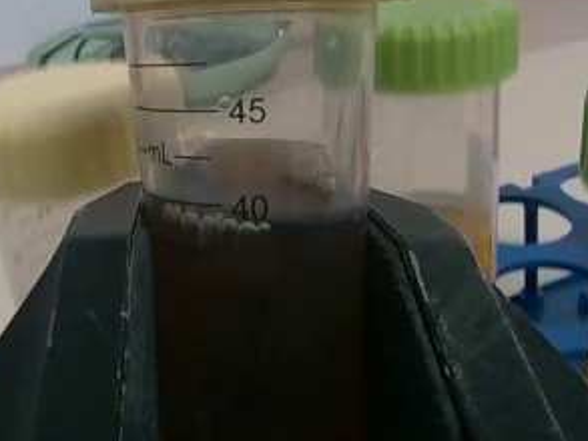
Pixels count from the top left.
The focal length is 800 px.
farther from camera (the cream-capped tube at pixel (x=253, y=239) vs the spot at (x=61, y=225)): spot at (x=61, y=225)
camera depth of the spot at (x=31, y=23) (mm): 573
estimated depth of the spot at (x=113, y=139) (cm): 12
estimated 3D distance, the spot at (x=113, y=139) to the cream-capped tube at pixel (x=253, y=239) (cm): 5
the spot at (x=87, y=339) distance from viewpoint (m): 0.06
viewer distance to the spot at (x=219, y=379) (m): 0.08
